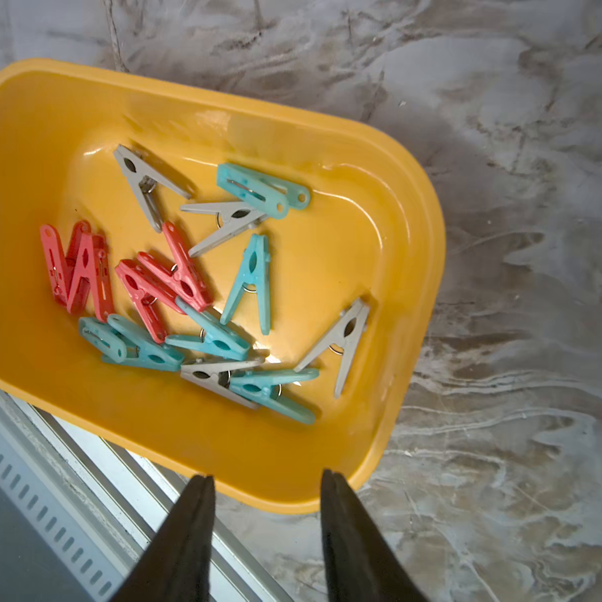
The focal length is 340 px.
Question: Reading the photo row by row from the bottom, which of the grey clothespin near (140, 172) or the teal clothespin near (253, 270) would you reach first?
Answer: the teal clothespin

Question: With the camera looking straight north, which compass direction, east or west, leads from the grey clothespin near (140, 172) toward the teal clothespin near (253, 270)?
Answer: east

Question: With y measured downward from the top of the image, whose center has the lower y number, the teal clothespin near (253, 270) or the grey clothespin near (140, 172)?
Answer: the grey clothespin

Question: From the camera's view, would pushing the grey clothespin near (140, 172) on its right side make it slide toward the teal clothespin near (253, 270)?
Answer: no

